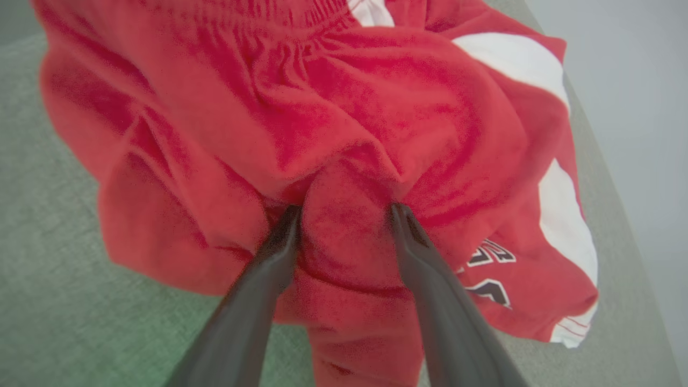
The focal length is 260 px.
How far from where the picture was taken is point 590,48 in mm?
277

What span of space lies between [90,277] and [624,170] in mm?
508

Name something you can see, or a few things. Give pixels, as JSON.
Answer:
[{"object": "garment", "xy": [377, 108]}]

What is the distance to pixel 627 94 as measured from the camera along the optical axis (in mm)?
276

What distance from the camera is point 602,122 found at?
30.9 cm

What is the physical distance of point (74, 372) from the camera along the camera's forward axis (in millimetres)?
70

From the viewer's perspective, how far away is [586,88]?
301 mm

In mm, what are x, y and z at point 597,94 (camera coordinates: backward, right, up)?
(-297, 306, 133)

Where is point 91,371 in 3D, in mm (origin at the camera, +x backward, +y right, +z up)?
(-71, -74, -49)

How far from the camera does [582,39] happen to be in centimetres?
27.7

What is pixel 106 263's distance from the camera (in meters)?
0.075

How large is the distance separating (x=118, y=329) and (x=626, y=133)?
484mm

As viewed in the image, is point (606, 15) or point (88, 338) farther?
point (606, 15)

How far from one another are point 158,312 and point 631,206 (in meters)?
0.533

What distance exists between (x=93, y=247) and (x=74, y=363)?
34mm

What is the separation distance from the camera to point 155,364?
77mm

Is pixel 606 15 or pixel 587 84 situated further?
pixel 587 84

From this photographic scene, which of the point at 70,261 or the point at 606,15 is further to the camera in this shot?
the point at 606,15
